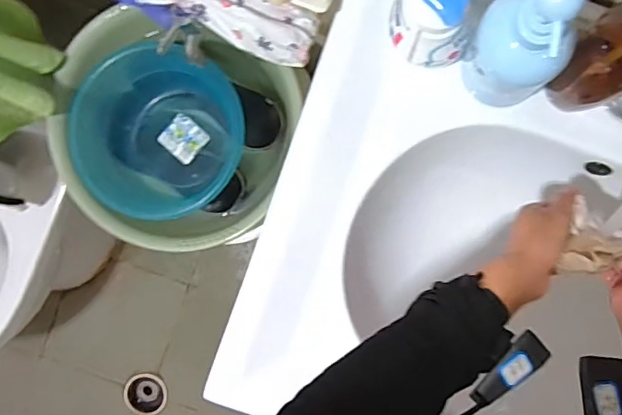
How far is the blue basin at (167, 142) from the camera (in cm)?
75.8
